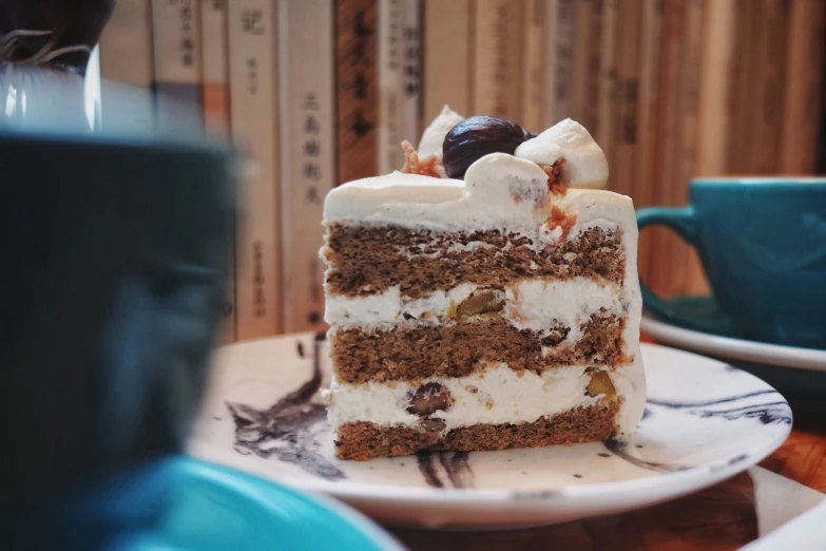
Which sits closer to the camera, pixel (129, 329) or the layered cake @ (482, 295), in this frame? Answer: Pixel (129, 329)
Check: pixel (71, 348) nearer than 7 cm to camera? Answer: No
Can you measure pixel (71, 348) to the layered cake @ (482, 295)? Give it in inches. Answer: 5.6 in
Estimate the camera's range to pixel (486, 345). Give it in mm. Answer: 275 mm
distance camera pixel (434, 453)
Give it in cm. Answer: 27.1 cm
